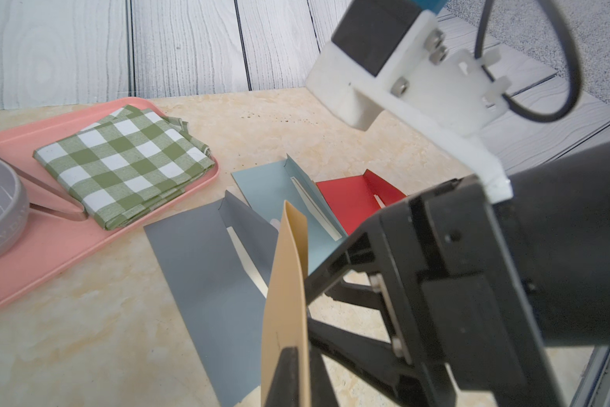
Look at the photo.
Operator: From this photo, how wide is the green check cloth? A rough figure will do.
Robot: My estimate is 175 millimeters.
